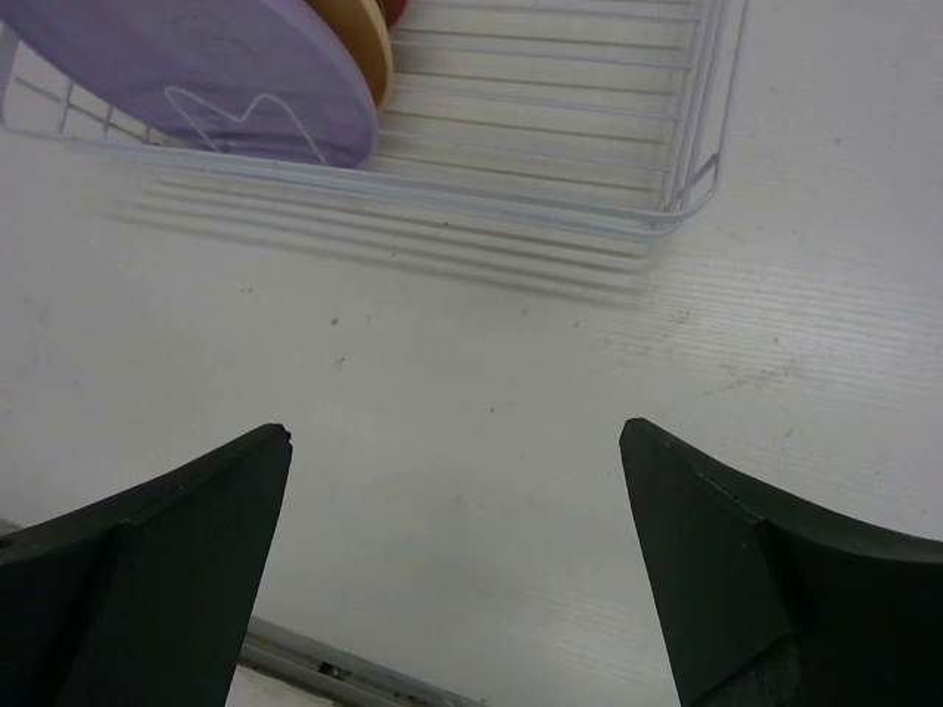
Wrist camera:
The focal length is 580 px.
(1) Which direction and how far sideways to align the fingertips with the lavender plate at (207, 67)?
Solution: Something like 0.131 metres left.
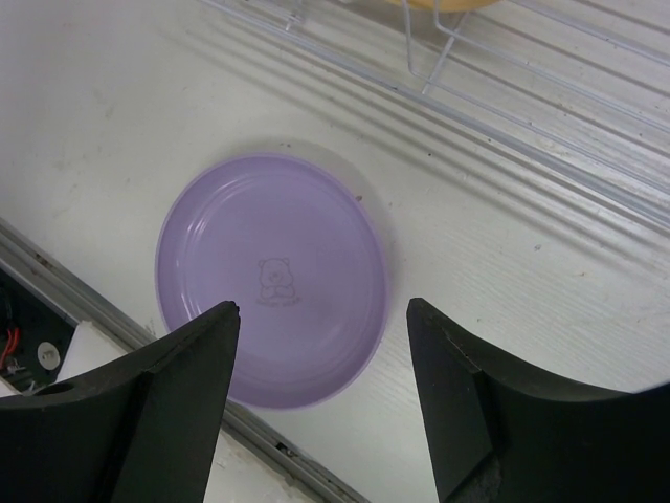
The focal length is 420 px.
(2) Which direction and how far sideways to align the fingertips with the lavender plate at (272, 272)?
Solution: Something like 0.045 metres left.
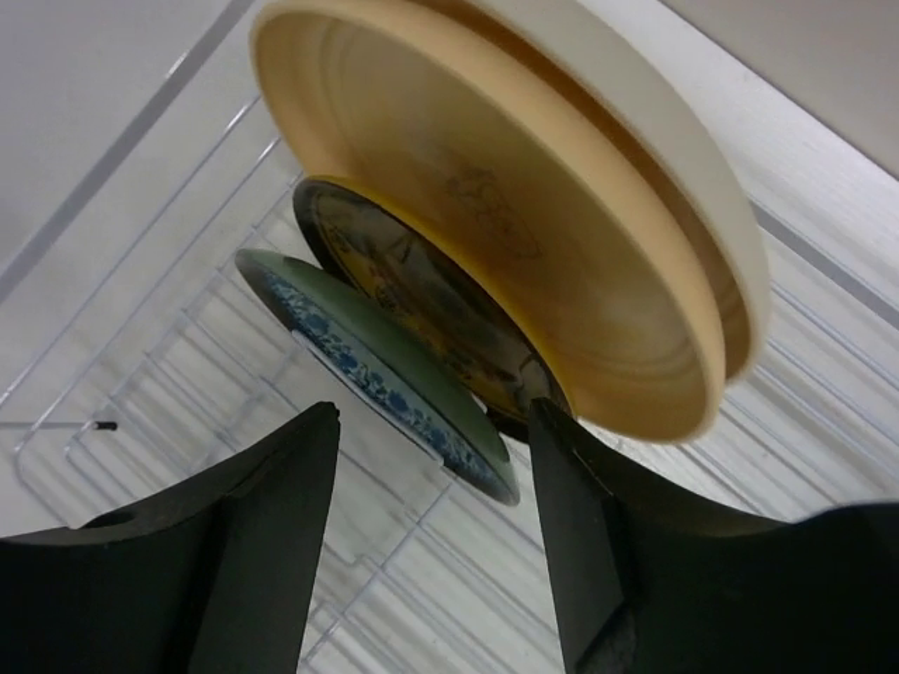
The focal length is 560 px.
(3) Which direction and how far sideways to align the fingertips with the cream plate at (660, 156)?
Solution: Something like 0.049 metres right.
